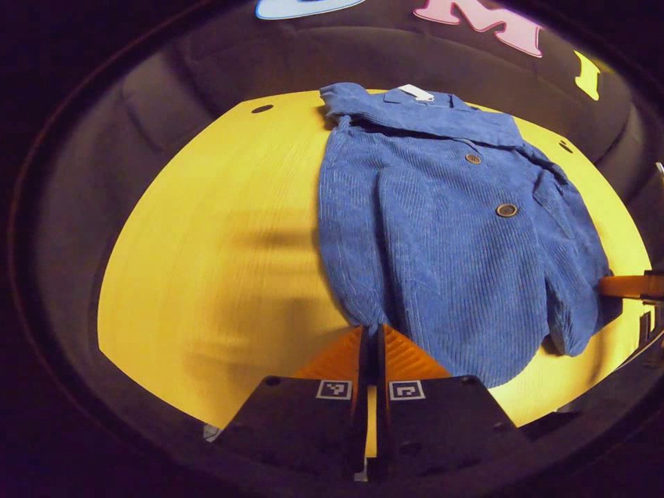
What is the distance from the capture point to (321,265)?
0.552 feet

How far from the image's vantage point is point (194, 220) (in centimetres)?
21.8

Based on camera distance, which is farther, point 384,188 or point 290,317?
point 384,188

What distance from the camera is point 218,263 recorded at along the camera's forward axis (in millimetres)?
183

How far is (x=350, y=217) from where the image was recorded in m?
0.183

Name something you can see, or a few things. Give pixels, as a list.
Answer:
- hem [568,333]

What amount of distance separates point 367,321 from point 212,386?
5.70 inches

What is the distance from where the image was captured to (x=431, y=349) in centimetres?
11.7

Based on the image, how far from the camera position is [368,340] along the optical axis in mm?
123

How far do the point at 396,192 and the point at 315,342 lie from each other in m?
0.154

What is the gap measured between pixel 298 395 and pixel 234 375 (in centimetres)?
10.4

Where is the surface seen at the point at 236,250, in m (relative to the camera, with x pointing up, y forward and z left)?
(-0.001, 0.187, 0.086)

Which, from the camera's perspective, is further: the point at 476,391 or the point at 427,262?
the point at 427,262

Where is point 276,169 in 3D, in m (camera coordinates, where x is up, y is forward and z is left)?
(0.105, 0.239, 0.068)

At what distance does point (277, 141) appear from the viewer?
10.82 inches

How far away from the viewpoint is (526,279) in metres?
0.118

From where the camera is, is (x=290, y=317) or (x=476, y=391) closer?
(x=476, y=391)

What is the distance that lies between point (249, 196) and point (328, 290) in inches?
5.74
